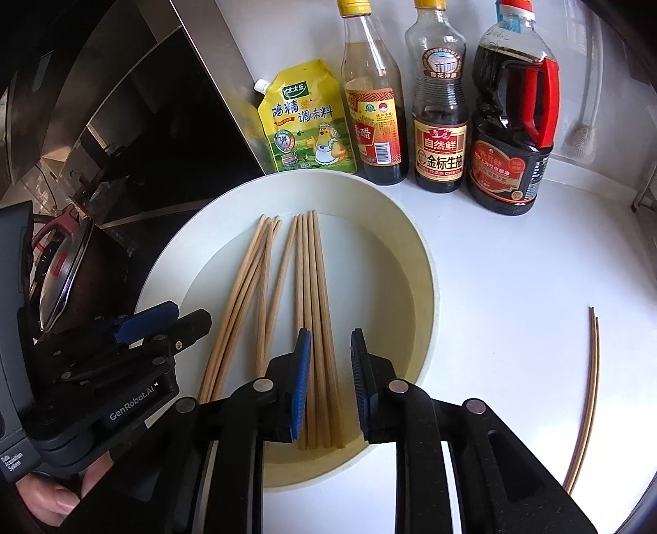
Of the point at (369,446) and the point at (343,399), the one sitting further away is the point at (343,399).
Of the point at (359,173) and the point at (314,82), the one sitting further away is the point at (359,173).
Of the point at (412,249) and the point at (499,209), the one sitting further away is the point at (499,209).
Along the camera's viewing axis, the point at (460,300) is 9 inches out.
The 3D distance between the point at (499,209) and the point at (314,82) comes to 11 inches.
